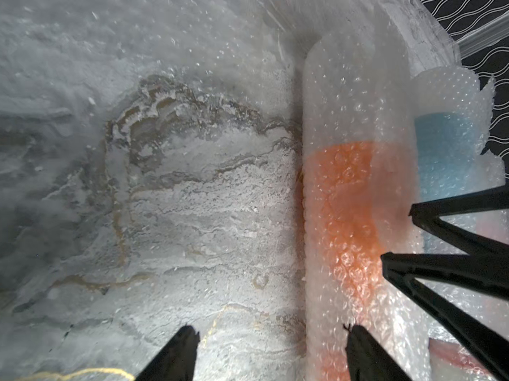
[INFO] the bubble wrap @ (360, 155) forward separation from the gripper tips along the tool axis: 5 in
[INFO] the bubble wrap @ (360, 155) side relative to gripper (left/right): right
